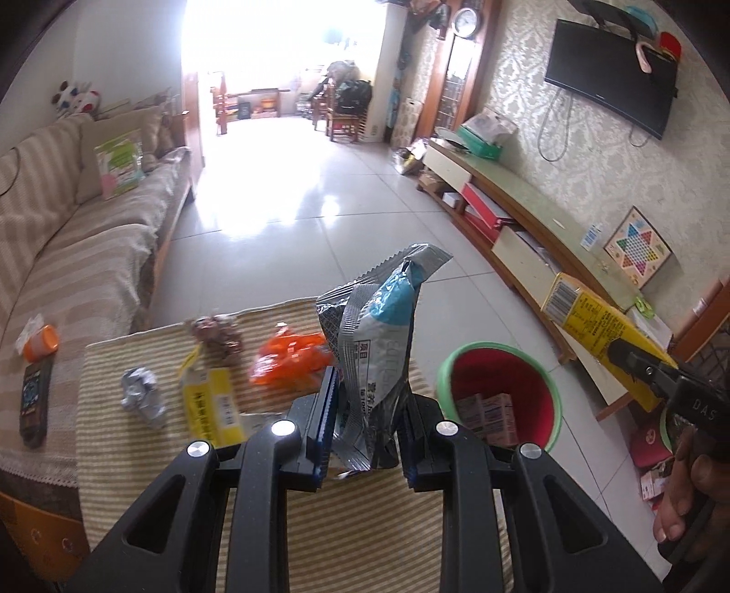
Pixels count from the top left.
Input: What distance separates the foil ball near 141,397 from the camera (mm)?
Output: Approximately 245 millimeters
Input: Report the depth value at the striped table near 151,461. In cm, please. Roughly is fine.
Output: Approximately 23 centimeters
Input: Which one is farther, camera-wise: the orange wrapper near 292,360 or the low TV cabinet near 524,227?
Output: The low TV cabinet
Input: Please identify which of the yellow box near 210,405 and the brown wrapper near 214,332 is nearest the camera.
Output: The yellow box
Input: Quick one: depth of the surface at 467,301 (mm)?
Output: Approximately 1171 millimeters
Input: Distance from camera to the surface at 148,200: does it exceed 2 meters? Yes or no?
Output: No
